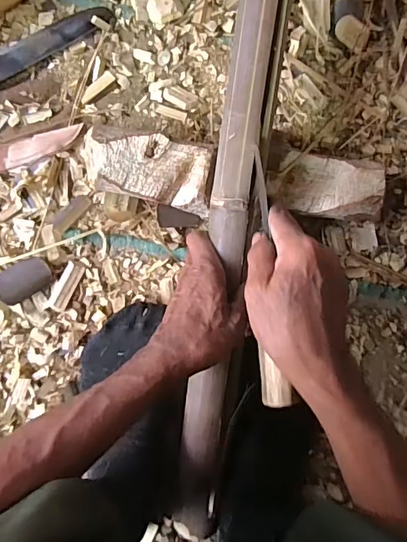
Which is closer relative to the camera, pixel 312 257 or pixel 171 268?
pixel 312 257

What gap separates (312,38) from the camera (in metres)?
0.505

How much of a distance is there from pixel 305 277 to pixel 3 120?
39.6 cm

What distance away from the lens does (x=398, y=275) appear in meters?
0.555

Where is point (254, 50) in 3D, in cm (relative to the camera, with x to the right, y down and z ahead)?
(5.1, -22.0, 41.3)

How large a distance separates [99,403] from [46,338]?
0.194m

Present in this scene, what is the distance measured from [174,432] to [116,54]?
0.437 metres

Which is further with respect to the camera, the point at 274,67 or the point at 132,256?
the point at 132,256

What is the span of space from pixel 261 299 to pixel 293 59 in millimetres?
319

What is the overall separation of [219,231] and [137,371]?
156 mm

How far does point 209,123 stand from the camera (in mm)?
524

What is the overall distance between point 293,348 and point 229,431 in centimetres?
20.0

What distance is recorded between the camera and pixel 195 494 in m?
0.526

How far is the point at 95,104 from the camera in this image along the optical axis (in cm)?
51.6

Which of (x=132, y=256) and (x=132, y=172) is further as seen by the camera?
(x=132, y=256)

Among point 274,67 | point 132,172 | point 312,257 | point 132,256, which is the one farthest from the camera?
point 132,256

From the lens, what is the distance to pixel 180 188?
1.632 feet

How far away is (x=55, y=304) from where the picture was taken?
540mm

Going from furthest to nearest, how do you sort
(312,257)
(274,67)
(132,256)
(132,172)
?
(132,256), (132,172), (274,67), (312,257)

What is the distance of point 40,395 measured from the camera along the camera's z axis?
547 mm

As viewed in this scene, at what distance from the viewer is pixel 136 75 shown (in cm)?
51.3

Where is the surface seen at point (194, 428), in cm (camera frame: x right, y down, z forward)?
(-0.8, 15.7, 51.0)

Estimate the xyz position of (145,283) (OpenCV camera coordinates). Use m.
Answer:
(-0.067, 0.010, 0.546)
